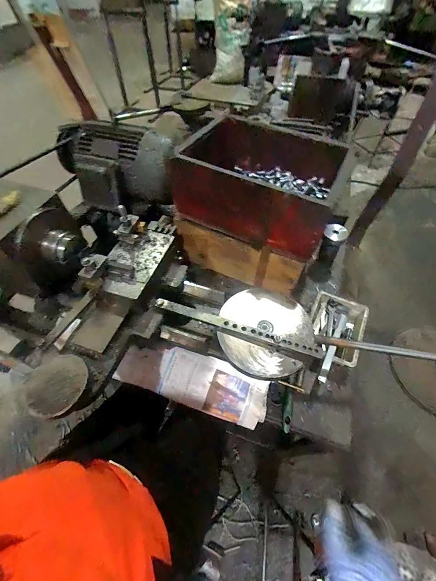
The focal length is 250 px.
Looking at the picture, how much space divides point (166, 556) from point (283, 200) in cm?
61.4

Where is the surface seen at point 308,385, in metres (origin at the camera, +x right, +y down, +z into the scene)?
(0.207, 0.216, 0.573)

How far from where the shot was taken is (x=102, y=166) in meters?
0.658

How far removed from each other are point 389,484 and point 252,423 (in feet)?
3.620

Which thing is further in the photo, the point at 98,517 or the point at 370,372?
the point at 370,372

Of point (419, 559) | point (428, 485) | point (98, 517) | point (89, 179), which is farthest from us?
point (428, 485)

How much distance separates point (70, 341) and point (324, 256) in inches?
27.03

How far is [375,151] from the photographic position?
3.493 ft

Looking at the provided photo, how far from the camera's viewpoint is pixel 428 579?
1.433 ft

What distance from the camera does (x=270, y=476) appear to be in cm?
103.4

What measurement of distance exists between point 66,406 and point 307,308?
592 millimetres

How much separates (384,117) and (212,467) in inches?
52.58

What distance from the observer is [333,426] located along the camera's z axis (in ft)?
1.697

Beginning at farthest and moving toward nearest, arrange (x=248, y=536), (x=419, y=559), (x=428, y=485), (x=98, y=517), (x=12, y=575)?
(x=428, y=485), (x=248, y=536), (x=419, y=559), (x=98, y=517), (x=12, y=575)

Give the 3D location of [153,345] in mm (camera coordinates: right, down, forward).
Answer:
(-149, 127, 578)

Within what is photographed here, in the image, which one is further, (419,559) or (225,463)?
(225,463)

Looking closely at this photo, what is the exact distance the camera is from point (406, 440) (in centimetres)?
120.1

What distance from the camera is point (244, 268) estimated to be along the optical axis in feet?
2.288

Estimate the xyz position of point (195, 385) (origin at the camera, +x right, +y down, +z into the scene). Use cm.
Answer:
(-5.0, 21.2, 56.0)

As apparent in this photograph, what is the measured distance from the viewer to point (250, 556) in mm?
923

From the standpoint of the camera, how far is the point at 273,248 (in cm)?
58.4

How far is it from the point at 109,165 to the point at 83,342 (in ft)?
1.513

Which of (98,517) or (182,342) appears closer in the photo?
(98,517)
